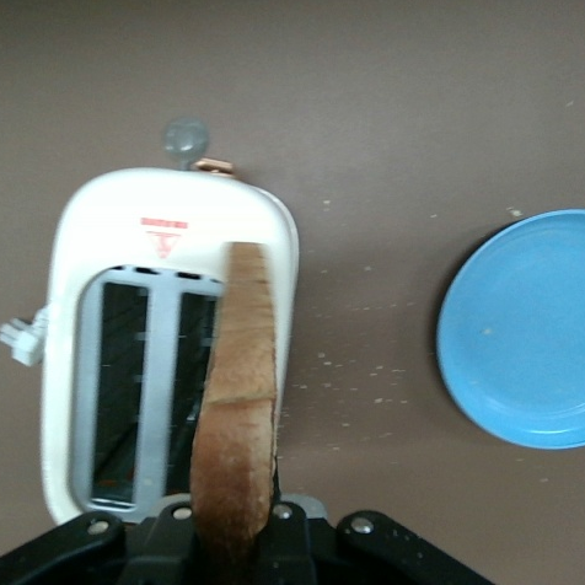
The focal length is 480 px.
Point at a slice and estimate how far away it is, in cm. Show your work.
Position in the image: (239, 412)
Endpoints: (201, 411), (276, 416)
Apparent size = sqrt((276 - 201)**2 + (416 - 411)**2) = 75 px
True size ~ 1.8 cm
Depth = focal length * true size / apparent size = 480 * 1.8 / 75 = 11.5 cm
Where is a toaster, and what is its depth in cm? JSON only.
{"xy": [172, 352], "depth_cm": 25.3}
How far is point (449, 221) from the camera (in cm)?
39.3
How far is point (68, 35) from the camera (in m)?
0.376
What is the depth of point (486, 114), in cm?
37.8
